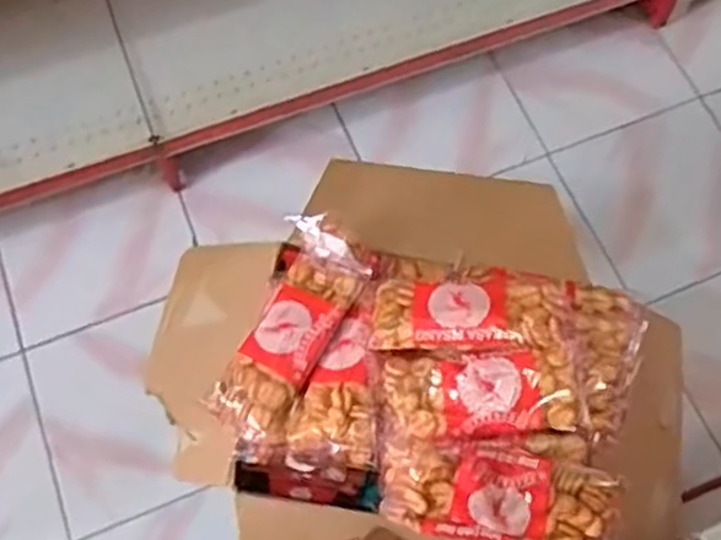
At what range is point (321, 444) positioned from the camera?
2.377 ft

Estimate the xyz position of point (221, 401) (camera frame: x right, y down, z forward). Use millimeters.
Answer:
(-134, 127, 754)

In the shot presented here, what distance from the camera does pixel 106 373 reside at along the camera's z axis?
1.193 m

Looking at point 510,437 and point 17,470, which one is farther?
point 17,470

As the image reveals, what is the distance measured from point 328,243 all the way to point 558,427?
0.290 m

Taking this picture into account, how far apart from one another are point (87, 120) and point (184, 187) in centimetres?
19.3

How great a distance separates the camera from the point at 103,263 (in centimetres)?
122.3

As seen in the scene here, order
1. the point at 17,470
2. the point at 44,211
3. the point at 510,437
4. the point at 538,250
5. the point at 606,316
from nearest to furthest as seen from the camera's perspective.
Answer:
the point at 510,437 → the point at 606,316 → the point at 538,250 → the point at 17,470 → the point at 44,211

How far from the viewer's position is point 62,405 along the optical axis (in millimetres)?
1166

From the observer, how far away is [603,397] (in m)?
0.717

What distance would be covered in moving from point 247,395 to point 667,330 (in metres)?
0.462

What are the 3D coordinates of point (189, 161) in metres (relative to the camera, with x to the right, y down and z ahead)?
(-0.273, -0.174, 1.243)

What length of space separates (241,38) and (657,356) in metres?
0.744

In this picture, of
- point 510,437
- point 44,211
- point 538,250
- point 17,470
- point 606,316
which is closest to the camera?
point 510,437

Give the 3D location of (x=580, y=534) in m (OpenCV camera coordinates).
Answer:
(0.192, 0.232, 0.680)

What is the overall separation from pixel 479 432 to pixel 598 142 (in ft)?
2.477

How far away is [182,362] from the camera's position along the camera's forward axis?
0.850m

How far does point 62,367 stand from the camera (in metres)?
1.181

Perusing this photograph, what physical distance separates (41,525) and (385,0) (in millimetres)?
912

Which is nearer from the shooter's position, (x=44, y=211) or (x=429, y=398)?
(x=429, y=398)

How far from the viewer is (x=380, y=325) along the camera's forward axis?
0.737m

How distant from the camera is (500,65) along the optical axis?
1.311 meters
